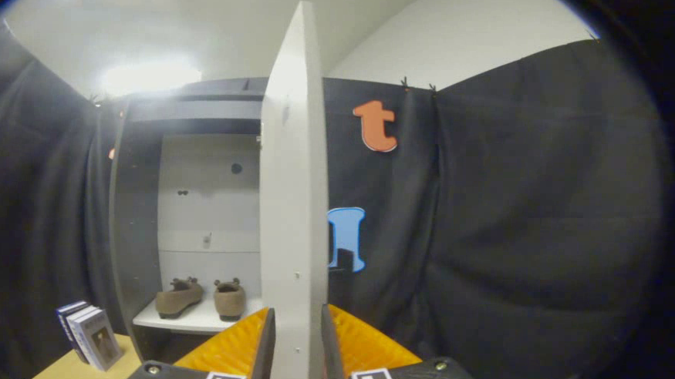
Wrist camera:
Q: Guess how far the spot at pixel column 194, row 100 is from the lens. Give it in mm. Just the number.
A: 514
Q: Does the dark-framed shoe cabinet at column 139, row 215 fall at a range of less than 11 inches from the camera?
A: No
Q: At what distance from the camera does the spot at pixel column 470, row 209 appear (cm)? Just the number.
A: 90.2
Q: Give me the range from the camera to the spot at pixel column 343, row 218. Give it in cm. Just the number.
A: 97.0
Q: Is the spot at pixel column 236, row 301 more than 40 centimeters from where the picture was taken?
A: Yes
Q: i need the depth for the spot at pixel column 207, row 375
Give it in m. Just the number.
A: 0.054
